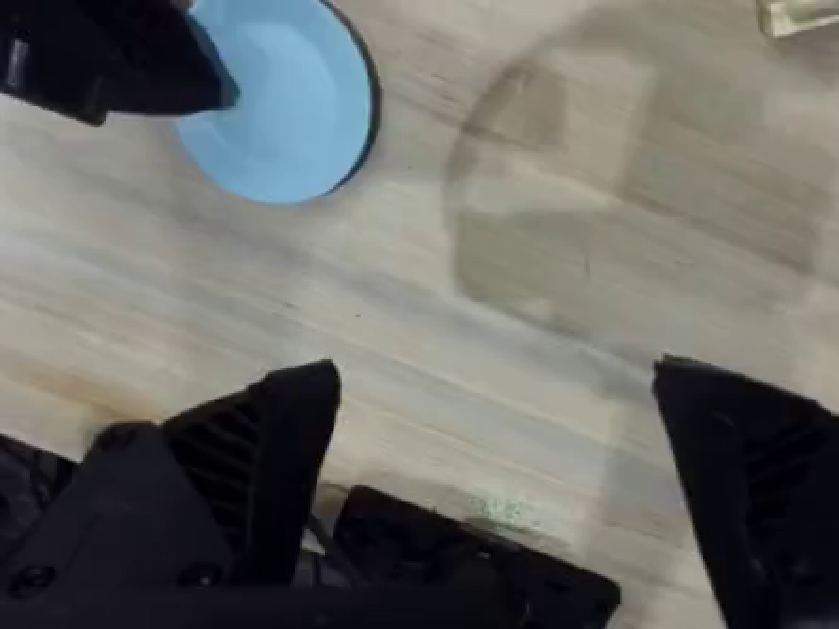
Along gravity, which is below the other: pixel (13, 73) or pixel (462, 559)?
pixel (462, 559)
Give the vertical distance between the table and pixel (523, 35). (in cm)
0.0
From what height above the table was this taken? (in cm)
38.6
